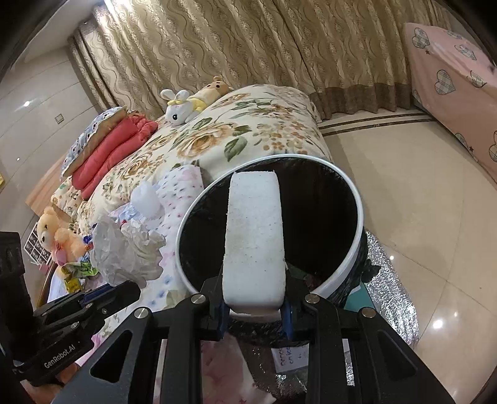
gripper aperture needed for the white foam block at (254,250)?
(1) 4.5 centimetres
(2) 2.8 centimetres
2
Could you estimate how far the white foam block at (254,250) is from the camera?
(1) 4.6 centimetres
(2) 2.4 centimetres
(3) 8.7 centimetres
3
